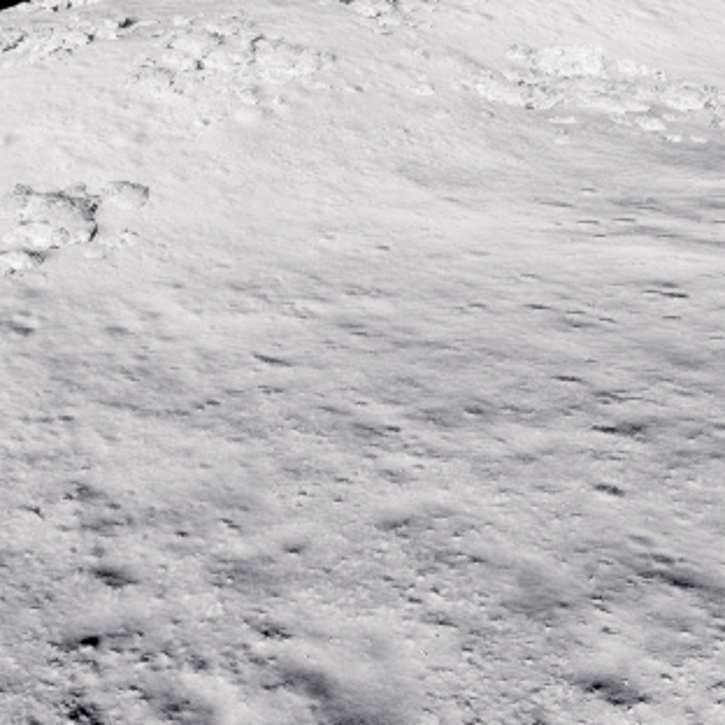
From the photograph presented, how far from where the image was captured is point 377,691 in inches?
308

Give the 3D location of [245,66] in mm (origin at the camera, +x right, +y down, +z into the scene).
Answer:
(-4681, -11745, 28324)

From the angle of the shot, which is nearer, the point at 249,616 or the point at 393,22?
the point at 249,616

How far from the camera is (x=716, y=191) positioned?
2195 centimetres

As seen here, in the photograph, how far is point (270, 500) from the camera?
35.2 ft

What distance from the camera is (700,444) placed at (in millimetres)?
11443

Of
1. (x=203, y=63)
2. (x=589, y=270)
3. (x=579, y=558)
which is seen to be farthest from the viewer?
(x=203, y=63)

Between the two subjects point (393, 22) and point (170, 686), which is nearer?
point (170, 686)

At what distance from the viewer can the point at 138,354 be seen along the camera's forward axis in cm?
1489

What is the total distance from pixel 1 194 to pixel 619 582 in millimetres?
20497

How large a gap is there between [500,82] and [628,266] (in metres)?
13.6

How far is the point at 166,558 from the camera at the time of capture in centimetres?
969

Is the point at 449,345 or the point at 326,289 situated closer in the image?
the point at 449,345

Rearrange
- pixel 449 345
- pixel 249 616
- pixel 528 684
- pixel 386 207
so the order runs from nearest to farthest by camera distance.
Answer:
1. pixel 528 684
2. pixel 249 616
3. pixel 449 345
4. pixel 386 207

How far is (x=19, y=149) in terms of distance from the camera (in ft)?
79.2

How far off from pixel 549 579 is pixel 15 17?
4565cm

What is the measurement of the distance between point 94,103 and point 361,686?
2522cm

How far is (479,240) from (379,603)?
40.8ft

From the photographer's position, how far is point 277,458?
11608 mm

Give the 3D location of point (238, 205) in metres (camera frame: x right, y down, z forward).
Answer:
(-3.69, -4.64, 21.29)

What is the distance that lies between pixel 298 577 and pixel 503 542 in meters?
2.62

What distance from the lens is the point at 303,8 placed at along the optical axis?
3466cm

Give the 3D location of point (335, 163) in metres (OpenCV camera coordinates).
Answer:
(-0.91, -6.41, 23.41)
